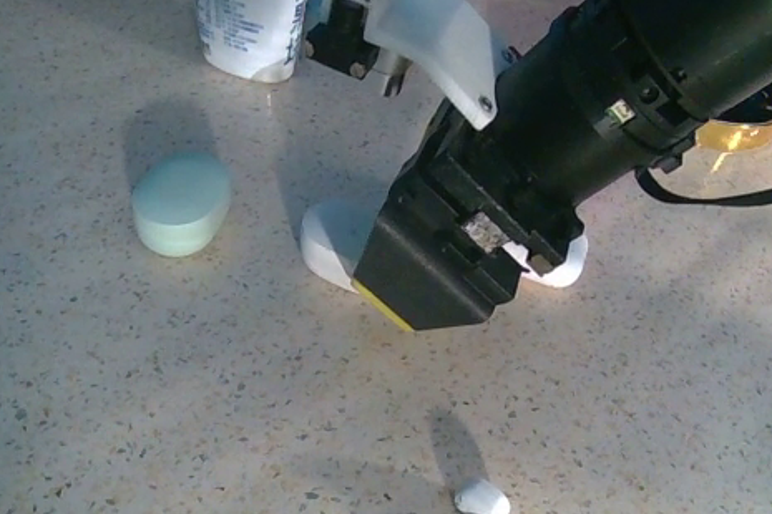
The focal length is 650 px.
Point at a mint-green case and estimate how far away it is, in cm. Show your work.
Location: (181, 204)
Opposite edges: (131, 204), (228, 204)
Size in pixels = 228 − 131 = 97 px
True size ≈ 4.5 cm
Distance from the camera = focal length × true size / size in pixels = 650 × 4.5 / 97 = 30.2 cm
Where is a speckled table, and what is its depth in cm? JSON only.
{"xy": [90, 428], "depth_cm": 25.1}
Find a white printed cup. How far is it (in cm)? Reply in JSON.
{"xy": [248, 5], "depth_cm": 39.0}
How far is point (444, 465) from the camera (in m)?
0.26
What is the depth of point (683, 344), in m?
0.33
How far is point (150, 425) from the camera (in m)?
0.26
